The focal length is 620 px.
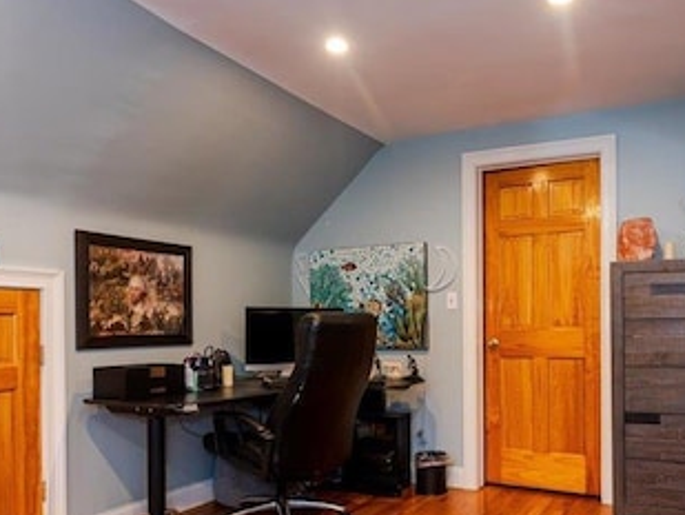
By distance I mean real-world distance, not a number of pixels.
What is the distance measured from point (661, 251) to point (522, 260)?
871 mm

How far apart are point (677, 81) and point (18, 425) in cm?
358

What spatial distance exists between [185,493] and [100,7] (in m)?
2.51

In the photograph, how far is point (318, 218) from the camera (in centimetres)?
459

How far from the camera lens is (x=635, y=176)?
11.4 feet

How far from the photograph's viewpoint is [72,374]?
124 inches

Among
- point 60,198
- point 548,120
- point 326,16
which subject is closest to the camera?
point 326,16

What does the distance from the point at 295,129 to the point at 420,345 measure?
1.55 meters

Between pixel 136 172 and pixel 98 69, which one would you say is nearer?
pixel 98 69

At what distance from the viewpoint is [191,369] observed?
3.55m

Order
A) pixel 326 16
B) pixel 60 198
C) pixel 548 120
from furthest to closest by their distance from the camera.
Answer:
pixel 548 120
pixel 60 198
pixel 326 16

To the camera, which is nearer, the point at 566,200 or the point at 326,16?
the point at 326,16

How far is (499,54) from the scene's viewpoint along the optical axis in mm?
2915

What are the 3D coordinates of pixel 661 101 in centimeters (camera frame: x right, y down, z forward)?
(182, -88, 341)

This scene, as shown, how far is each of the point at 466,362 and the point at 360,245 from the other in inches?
44.5

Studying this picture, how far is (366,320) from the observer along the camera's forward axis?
3061 mm

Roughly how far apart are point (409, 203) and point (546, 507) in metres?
2.14

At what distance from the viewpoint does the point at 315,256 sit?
4.56 m

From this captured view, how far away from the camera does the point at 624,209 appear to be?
348cm

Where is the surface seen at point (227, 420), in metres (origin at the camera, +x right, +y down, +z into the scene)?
(-0.59, 0.87, 3.32)

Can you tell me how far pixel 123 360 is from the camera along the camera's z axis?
11.2 ft

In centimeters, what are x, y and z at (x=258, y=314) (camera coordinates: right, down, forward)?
(-51, 37, 400)

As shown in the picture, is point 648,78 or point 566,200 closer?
point 648,78
